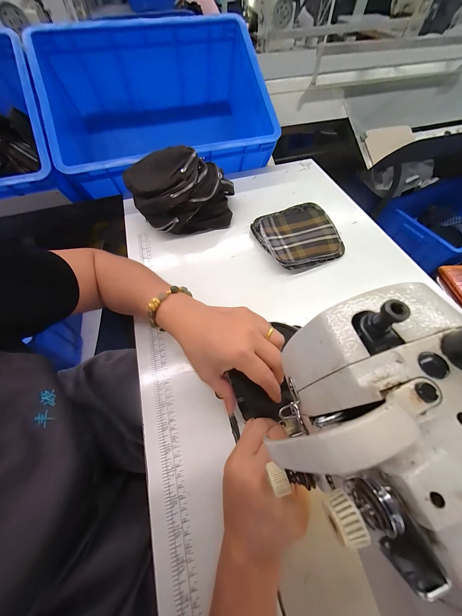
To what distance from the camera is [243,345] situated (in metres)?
0.210

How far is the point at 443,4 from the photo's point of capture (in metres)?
1.335

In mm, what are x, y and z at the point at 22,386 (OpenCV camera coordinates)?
(-216, 81, 215)

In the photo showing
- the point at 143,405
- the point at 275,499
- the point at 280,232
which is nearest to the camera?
the point at 275,499

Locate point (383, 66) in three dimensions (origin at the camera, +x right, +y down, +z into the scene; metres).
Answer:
(0.614, -0.973, 0.840)

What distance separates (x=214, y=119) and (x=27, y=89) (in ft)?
1.539

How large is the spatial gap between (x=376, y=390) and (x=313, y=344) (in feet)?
0.134

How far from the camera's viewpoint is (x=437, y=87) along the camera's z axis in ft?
3.051

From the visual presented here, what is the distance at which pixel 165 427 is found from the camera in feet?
0.894

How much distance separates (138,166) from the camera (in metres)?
0.430

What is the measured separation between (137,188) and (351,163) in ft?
4.629

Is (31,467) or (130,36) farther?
(130,36)

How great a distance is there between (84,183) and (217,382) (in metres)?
0.540

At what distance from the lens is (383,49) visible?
82.1 centimetres

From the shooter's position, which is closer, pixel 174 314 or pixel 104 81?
pixel 174 314

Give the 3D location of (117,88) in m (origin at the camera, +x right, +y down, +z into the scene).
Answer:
(-0.342, -0.662, 0.628)

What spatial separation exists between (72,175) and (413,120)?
152.5cm

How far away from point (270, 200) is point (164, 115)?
526 millimetres

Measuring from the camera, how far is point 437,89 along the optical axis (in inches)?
36.89

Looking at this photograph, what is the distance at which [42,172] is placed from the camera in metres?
0.430

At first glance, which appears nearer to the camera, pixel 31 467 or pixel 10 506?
pixel 10 506

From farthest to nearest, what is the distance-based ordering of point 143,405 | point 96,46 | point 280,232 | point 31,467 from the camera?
point 96,46, point 280,232, point 143,405, point 31,467

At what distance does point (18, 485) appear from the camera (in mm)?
188
